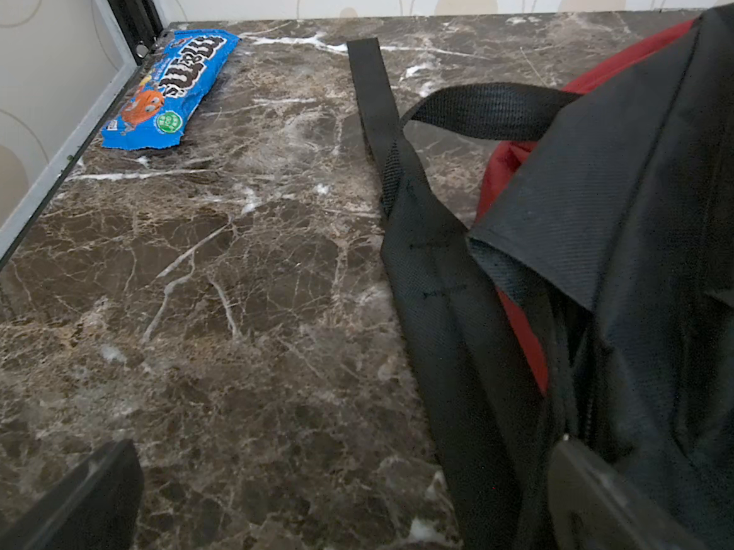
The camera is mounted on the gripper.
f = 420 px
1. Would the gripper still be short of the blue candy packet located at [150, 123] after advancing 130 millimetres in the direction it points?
yes
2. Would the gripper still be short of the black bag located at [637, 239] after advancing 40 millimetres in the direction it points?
yes
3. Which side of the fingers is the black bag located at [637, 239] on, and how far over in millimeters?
right by 98 millimetres
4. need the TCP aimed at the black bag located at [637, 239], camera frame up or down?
up
